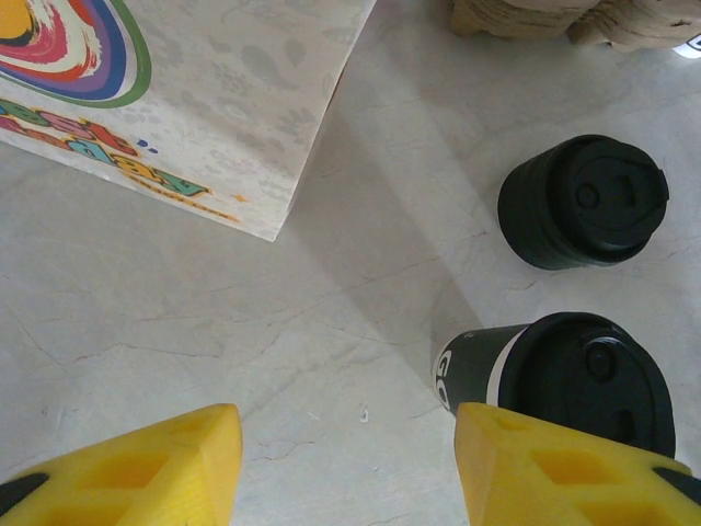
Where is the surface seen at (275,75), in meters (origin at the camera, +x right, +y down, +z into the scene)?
(-0.015, -0.042, 0.096)

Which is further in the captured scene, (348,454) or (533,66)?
(533,66)

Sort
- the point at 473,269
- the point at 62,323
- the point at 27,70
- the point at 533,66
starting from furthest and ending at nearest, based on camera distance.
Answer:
the point at 533,66 → the point at 473,269 → the point at 62,323 → the point at 27,70

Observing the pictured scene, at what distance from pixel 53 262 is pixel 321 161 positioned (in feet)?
0.599

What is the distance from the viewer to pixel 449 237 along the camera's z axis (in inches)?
12.56

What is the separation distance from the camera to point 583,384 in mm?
187

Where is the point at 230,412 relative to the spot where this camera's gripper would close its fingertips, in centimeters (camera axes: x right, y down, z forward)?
(-2.4, -0.5, -0.6)

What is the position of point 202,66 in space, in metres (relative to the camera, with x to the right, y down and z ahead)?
(-0.034, -0.047, 0.102)

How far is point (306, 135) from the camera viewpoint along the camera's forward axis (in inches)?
4.72

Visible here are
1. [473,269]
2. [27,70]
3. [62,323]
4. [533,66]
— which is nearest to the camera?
[27,70]

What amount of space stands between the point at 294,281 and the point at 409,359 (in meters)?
0.097

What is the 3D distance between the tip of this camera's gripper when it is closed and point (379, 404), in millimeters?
211

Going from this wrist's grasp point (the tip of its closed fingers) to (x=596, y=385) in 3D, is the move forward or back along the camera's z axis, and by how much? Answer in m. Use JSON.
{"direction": "forward", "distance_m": 0.096}

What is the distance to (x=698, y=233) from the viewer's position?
370 mm

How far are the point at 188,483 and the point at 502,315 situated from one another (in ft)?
0.959

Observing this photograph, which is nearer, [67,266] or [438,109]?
[67,266]

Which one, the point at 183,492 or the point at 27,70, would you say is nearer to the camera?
the point at 183,492

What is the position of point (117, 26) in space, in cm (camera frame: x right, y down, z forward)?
(-5.2, -5.5, 9.8)

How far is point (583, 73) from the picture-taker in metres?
0.363

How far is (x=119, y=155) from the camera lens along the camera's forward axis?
0.203 meters

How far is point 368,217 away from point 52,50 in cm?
21.4

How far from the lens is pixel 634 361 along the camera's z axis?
0.647ft

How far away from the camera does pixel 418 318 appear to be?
30.6 cm

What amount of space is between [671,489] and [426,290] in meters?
0.253

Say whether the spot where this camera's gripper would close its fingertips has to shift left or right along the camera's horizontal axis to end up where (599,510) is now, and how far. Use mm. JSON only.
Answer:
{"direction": "right", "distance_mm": 34}

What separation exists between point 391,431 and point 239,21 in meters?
0.270

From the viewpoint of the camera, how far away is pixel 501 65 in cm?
34.7
